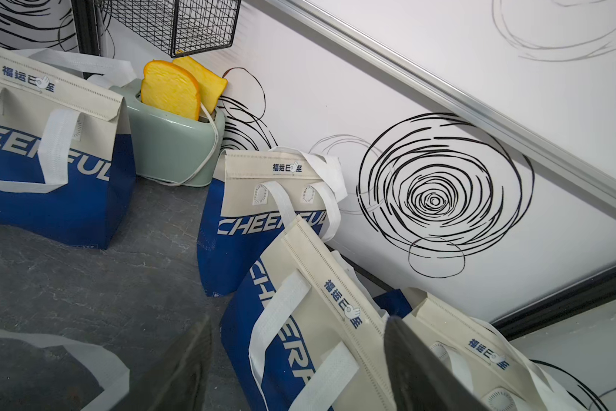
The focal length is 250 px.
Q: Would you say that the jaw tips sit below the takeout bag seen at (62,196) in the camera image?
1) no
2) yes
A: 2
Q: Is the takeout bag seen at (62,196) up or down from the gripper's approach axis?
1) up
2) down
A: 2
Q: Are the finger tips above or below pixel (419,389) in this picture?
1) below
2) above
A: 2
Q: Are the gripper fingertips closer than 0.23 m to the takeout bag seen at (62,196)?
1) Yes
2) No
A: 2
